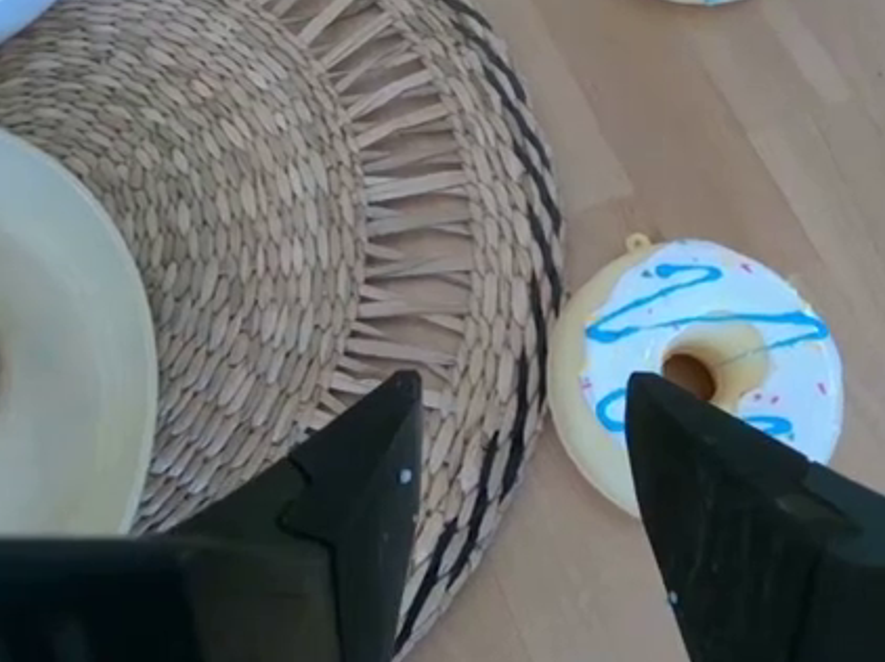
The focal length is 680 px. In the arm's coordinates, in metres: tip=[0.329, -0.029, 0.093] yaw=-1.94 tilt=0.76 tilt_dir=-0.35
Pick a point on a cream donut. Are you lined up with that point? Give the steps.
Cream donut: at (686, 306)
Spot straight below the gripper: (506, 500)
Offset right in the picture ≈ 0.051 m
Offset up in the picture ≈ 0.050 m
Picture right, in the arm's axes = (cos(yaw), sin(yaw)) = (cos(-1.94), sin(-1.94)) = (-0.361, -0.933)
Picture up, in the arm's axes = (-sin(yaw), cos(yaw)) = (0.933, -0.361)
Move = offset right × picture right + offset up × picture up = 0.051 × (-0.361, -0.933) + 0.050 × (0.933, -0.361) = (0.028, -0.066) m
New position = tip + move = (0.329, -0.029) + (0.028, -0.066) = (0.357, -0.095) m
Distance to move = √(0.028² + (-0.066)²) = 0.072 m
Lined up (within 0.02 m)? 0.072 ≥ 0.02, so no
